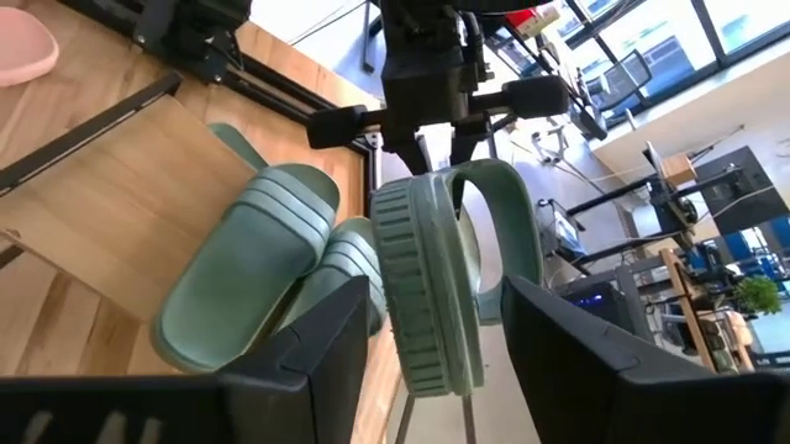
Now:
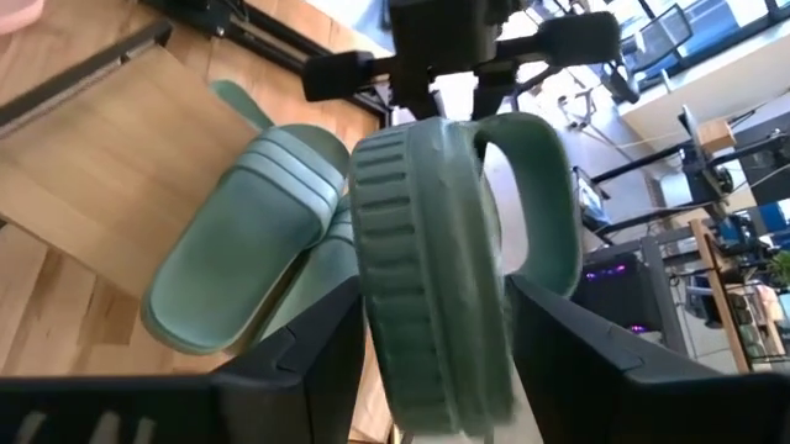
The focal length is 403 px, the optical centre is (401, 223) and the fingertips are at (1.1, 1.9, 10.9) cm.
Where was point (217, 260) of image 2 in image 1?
[221, 288]
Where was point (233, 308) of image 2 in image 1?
[235, 332]
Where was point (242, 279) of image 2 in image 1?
[244, 304]
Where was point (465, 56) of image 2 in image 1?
[444, 115]
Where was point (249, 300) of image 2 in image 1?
[250, 324]
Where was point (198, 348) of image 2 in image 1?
[202, 368]
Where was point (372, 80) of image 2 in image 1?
[365, 129]
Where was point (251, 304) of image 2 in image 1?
[251, 327]
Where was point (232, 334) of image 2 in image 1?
[233, 355]
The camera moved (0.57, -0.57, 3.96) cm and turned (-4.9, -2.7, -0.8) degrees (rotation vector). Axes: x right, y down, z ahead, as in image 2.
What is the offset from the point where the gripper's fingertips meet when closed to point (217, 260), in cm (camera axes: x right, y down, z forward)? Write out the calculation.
Same point in image 1: (221, 288)
Lens distortion: small
Without the rotation = (221, 288) rotated by (4.9, 2.7, 0.8) degrees = (244, 250)
Disparity in x = 244 − 217 = 27 px
Pixels from centre = 244 − 401 = -157 px
Depth = (focal length × move right − pixels from centre × move ahead) ÷ disparity = (403 × 0.57 − (-157) × 3.96) ÷ 27 = (229.71 − (-621.72)) ÷ 27 = 851.43 ÷ 27 = 31.5 cm
Right of the camera = (x − centre x) × depth ÷ focal length = (217 − 401) × 31.5 ÷ 403 = -14.4 cm
Down from the camera = (y − centre y) × depth ÷ focal length = (260 − 223) × 31.5 ÷ 403 = 2.9 cm
Offset = (right, down, depth) − fingertips = (-14.4, 2.9, 31.5) − (1.1, 1.9, 10.9) = (-15.5, 1.0, 20.6) cm
Between the fingers? no
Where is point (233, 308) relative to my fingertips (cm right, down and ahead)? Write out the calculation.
Same point in image 1: (235, 332)
Lens distortion: small
Without the rotation = (235, 332) rotated by (4.9, 2.7, 0.8) degrees = (258, 292)
Disparity in x = 258 − 233 = 25 px
Pixels from centre = 258 − 401 = -143 px
Depth = (focal length × move right − pixels from centre × move ahead) ÷ disparity = (403 × 0.57 − (-143) × 3.96) ÷ 25 = (229.71 − (-566.28)) ÷ 25 = 795.99 ÷ 25 = 31.8 cm
Right of the camera = (x − centre x) × depth ÷ focal length = (233 − 401) × 31.8 ÷ 403 = -13.3 cm
Down from the camera = (y − centre y) × depth ÷ focal length = (308 − 223) × 31.8 ÷ 403 = 6.7 cm
Offset = (right, down, depth) − fingertips = (-13.3, 6.7, 31.8) − (1.1, 1.9, 10.9) = (-14.4, 4.8, 20.9) cm
Between the fingers? no
